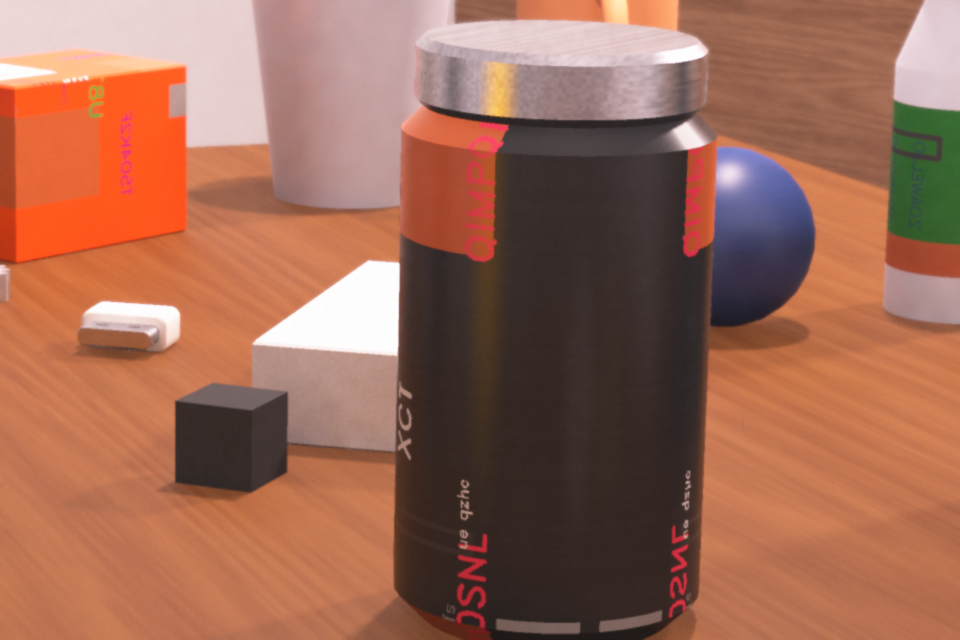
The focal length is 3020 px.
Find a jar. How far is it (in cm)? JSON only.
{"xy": [553, 330], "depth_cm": 62.2}
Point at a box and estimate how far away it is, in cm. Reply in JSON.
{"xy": [89, 152], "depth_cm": 104.5}
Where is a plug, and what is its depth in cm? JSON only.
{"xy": [129, 327], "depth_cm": 89.8}
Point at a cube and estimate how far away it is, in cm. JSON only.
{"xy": [231, 437], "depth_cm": 75.7}
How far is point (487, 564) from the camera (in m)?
0.636
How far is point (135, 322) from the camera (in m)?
0.903
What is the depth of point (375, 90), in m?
1.128
